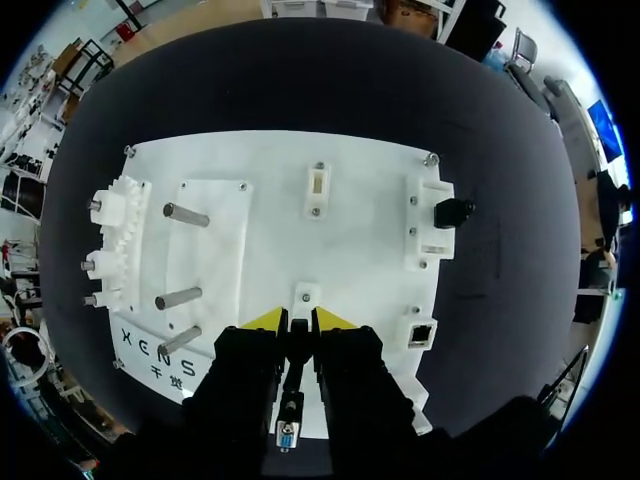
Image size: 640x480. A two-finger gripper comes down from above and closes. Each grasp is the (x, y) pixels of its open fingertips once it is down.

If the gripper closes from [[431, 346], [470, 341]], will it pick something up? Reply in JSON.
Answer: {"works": false, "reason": "misses"}

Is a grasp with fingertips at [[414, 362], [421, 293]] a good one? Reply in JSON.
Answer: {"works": true}

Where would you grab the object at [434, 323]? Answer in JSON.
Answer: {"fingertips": [[384, 334], [437, 328]]}

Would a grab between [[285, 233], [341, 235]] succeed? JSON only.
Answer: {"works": false, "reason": "misses"}

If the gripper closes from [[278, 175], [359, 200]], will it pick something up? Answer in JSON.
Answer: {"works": true}

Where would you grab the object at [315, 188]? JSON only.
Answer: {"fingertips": [[290, 190], [344, 194]]}

